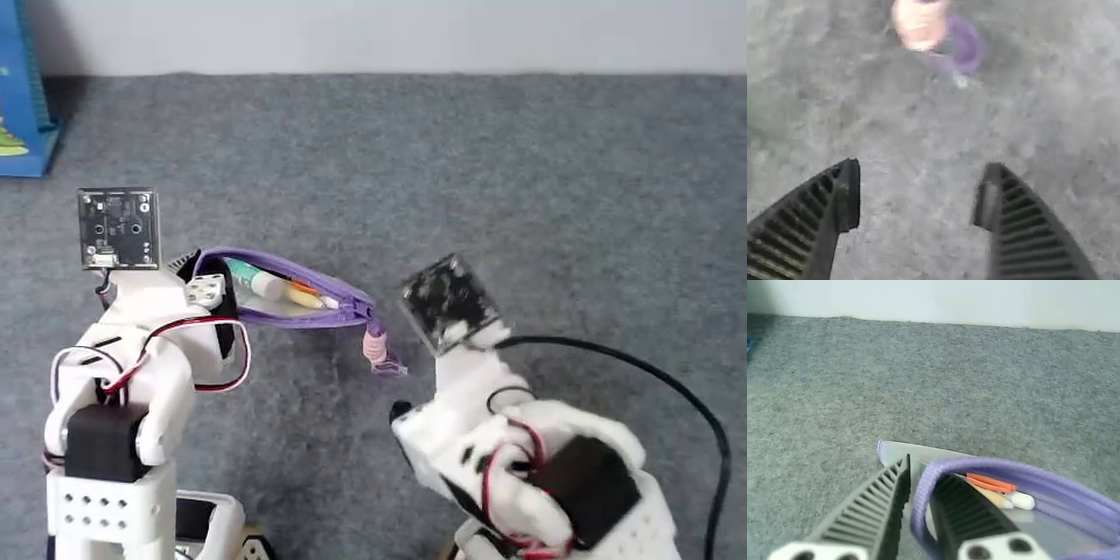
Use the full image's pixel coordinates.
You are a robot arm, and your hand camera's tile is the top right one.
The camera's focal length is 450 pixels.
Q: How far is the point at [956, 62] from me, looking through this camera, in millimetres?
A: Looks like 271 millimetres.
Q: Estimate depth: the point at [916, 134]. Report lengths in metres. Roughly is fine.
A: I'd estimate 0.27 metres.
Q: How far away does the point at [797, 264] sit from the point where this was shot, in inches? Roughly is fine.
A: Maybe 4 inches.
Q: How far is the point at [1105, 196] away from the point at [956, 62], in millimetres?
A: Roughly 114 millimetres.
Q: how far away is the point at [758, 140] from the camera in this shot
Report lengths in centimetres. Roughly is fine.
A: Maybe 27 centimetres.
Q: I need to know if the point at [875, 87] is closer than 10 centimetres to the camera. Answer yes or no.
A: no
